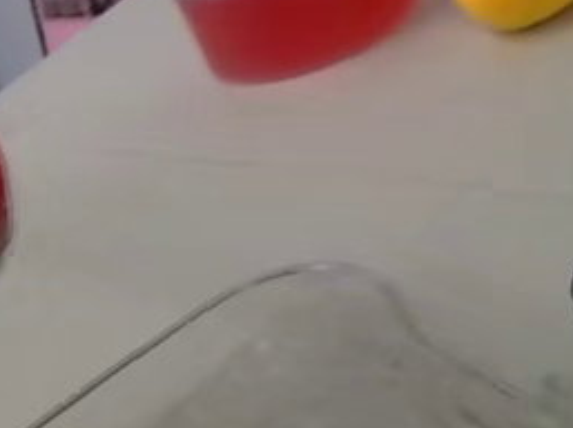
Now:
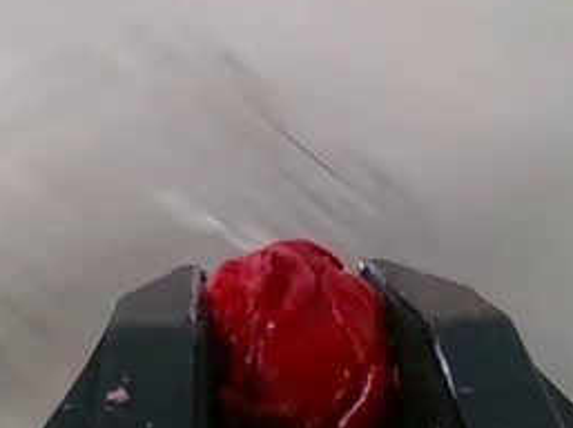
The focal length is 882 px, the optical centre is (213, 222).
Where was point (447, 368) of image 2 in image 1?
on the gripper
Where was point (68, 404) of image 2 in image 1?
on the gripper
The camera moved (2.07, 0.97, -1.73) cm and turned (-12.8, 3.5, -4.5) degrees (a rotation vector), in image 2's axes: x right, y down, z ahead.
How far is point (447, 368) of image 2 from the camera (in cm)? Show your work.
In image 1: it moves with the camera, so can't triangulate
Depth by eye ≈ 7.1 cm
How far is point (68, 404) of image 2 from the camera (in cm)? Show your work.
In image 1: it moves with the camera, so can't triangulate
Depth by eye ≈ 7.2 cm
